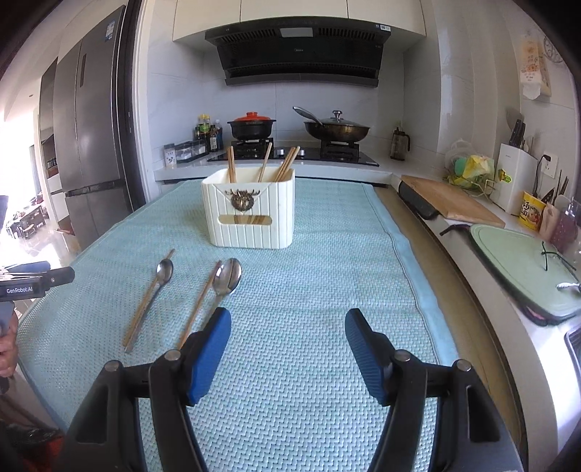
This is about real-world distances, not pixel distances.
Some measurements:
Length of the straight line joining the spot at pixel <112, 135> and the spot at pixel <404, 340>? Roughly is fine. 50 in
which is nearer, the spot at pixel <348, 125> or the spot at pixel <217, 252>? the spot at pixel <217, 252>
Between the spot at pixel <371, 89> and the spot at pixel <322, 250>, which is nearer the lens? the spot at pixel <322, 250>
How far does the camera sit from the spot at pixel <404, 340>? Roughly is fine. 9 in
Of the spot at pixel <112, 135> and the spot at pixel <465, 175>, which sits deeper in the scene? the spot at pixel <112, 135>
